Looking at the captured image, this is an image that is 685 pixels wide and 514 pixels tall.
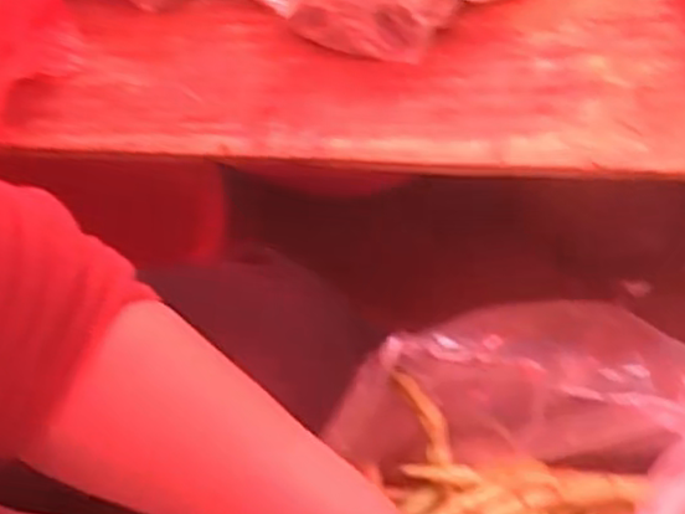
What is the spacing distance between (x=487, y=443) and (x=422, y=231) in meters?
0.382

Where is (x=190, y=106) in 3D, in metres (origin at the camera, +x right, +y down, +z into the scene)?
(-0.100, -0.102, 0.563)

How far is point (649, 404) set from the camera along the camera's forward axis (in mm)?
510

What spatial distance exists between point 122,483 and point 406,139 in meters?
0.262

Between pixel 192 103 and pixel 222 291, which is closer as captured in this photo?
pixel 222 291

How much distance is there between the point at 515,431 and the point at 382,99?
0.242 metres

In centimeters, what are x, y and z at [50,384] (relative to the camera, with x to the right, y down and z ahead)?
(-11.6, 4.9, 36.3)

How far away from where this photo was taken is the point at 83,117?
22.49 inches

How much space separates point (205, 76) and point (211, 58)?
0.018 metres

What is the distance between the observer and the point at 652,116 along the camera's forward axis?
52.1cm

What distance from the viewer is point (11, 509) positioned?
430mm

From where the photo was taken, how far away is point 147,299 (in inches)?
16.30

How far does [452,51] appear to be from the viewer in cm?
56.3

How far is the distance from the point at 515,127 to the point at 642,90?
3.63 inches

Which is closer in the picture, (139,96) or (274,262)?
(274,262)

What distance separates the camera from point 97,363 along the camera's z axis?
377 mm

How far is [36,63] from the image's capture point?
1.926 feet

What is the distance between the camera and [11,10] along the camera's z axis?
56.5 centimetres

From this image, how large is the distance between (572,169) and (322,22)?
0.643 ft

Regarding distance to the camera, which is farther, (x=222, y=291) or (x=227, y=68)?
(x=227, y=68)

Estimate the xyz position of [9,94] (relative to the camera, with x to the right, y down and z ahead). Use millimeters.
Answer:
(-217, -109, 571)
